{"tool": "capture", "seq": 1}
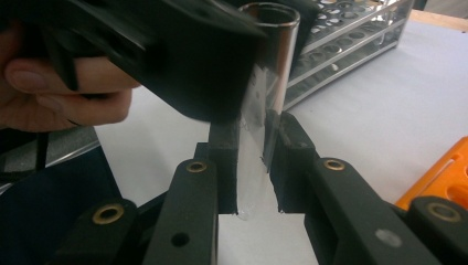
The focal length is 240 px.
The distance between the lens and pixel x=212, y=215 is 2.2 inches.
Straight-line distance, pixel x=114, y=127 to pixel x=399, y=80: 13.9 inches.
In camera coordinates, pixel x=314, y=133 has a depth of 9.7 inches.
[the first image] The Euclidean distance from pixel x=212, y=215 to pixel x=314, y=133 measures 8.3 inches.
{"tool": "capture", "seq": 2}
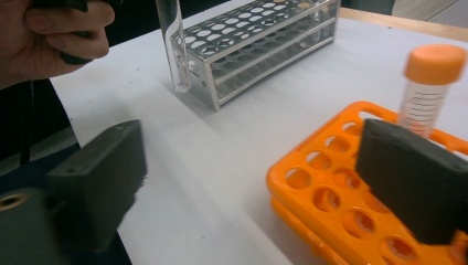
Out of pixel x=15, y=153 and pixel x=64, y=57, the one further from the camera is pixel x=15, y=153.
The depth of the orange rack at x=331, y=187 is 6.1 inches.
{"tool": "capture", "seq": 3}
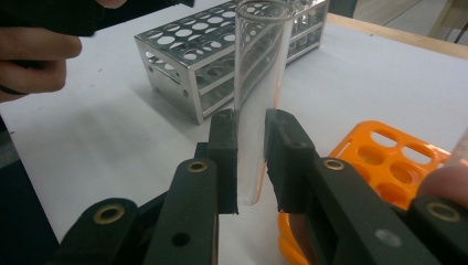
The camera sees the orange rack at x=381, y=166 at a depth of 6.3 inches.
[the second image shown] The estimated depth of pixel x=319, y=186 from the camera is 6.2 inches.
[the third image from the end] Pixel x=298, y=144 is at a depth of 3.1 inches.
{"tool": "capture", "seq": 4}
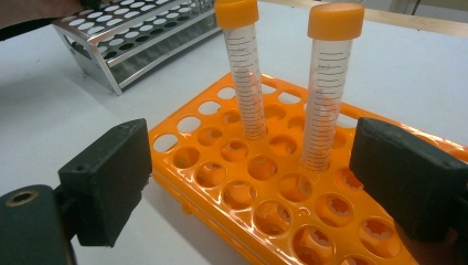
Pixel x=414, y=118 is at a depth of 8.7 inches.
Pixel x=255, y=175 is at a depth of 5.8 inches.
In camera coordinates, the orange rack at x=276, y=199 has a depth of 5.1 inches.
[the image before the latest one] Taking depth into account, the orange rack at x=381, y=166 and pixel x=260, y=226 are 3.8 inches apart.
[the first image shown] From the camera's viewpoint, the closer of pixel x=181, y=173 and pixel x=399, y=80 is pixel x=181, y=173.
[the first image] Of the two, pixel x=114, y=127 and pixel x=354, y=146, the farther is pixel x=114, y=127.
